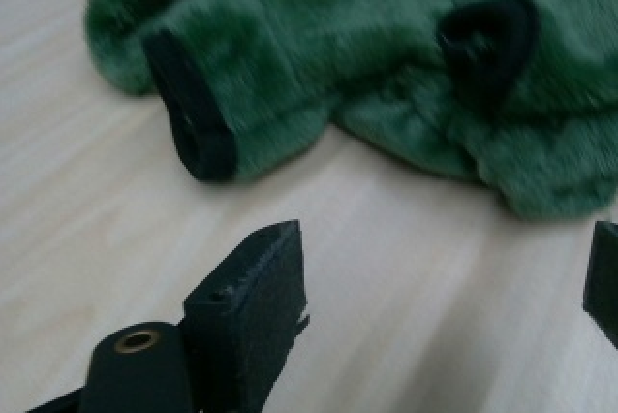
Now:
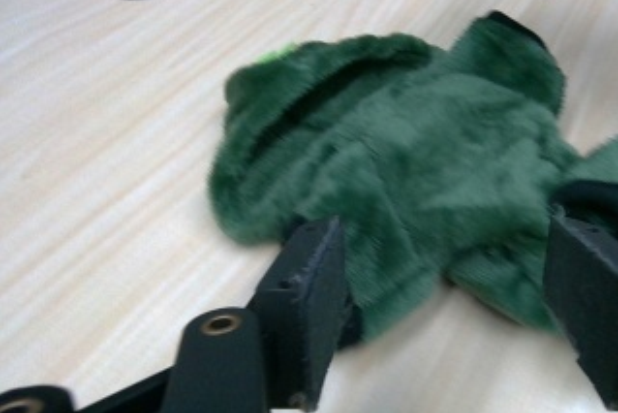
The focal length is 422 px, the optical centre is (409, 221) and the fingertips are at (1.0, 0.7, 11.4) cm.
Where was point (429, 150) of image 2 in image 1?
out of view
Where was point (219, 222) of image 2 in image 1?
[98, 65]
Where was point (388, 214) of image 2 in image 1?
[267, 38]
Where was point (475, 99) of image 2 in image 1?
out of view
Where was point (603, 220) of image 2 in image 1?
[488, 36]
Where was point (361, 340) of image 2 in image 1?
[237, 170]
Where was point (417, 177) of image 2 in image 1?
[302, 4]
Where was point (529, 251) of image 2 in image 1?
[420, 83]
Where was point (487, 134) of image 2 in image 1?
out of view
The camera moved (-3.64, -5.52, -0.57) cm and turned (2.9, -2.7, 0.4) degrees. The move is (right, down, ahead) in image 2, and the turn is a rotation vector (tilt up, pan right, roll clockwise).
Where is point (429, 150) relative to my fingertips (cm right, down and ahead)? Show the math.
Same point in image 1: out of view, so can't triangulate
Depth ≈ 17.4 cm
Right of the camera = (x − centre x) × depth / focal length = (429 − 409) × 17.4 / 422 = 0.8 cm
Down from the camera = (y − centre y) × depth / focal length = (150 − 221) × 17.4 / 422 = -2.9 cm
Offset = (right, down, depth) − fingertips = (0.8, -2.9, 17.4) − (1.0, 0.7, 11.4) = (-0.2, -3.6, 6.0) cm
Between the fingers? no
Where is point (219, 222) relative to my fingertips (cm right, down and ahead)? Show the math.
Same point in image 1: (98, 65)
Lens distortion: small
Corrected for the turn = (98, 65) rotated by (-2.9, 2.7, -0.4) degrees = (132, 95)
Shift in y = 95 − 222 = -127 px
Pixels from centre = 95 − 221 = -126 px
Depth = (focal length × move down − pixels from centre × move ahead) / shift = (422 × (-5.52) − (-126) × (-0.57)) / (-127) = (-2329.44 − 71.82) / (-127) = -2401.26 / (-127) = 18.9 cm
Right of the camera = (x − centre x) × depth / focal length = (219 − 409) × 18.9 / 422 = -8.5 cm
Down from the camera = (y − centre y) × depth / focal length = (222 − 221) × 18.9 / 422 = 0.0 cm
Offset = (right, down, depth) − fingertips = (-8.5, 0.0, 18.9) − (1.0, 0.7, 11.4) = (-9.5, -0.7, 7.5) cm
Between the fingers? no
